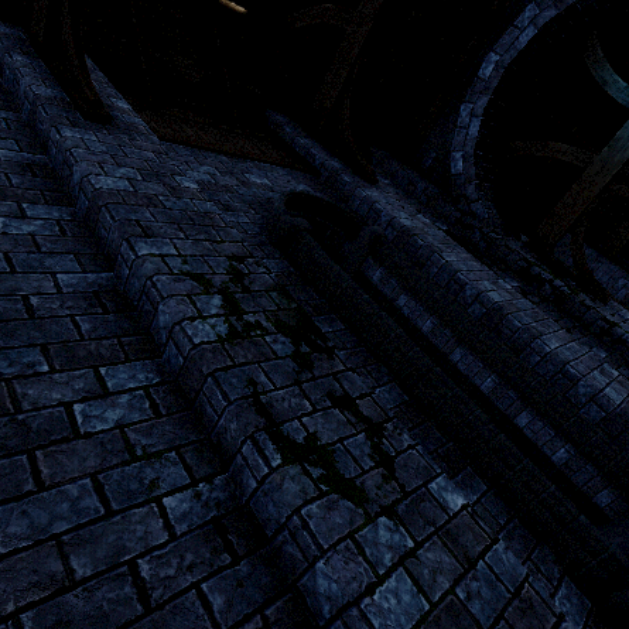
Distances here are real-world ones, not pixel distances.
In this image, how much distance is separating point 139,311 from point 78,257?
593mm

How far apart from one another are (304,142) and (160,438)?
574 cm

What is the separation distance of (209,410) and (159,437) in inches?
10.2

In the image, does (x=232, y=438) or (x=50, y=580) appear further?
(x=232, y=438)

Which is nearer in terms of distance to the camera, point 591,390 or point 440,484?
point 440,484

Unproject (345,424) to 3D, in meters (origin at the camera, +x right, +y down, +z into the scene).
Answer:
(0.16, 0.56, 2.34)

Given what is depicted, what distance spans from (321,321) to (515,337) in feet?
8.22

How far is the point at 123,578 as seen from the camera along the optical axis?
1603mm

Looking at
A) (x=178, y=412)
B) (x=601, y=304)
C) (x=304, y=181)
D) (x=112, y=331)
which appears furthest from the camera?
(x=601, y=304)

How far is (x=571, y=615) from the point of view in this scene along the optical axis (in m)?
2.48

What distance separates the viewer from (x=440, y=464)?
9.59 ft

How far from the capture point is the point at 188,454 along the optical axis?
2107 millimetres

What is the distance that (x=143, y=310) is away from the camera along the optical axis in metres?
2.58

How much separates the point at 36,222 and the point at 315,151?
4.61m

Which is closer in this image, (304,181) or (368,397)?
(368,397)

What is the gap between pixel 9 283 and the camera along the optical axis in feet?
7.77

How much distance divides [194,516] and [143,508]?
21 centimetres

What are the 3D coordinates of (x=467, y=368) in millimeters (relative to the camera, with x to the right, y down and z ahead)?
(1445, 504, 4355)

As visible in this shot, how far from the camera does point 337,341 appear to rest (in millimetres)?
3461

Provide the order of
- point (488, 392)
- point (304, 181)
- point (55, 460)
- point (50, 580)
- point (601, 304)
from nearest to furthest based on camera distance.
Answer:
point (50, 580) < point (55, 460) < point (488, 392) < point (304, 181) < point (601, 304)

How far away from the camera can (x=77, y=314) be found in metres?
2.43

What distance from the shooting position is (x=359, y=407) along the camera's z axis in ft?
8.20

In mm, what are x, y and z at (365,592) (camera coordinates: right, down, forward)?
(184, 1017, 1685)
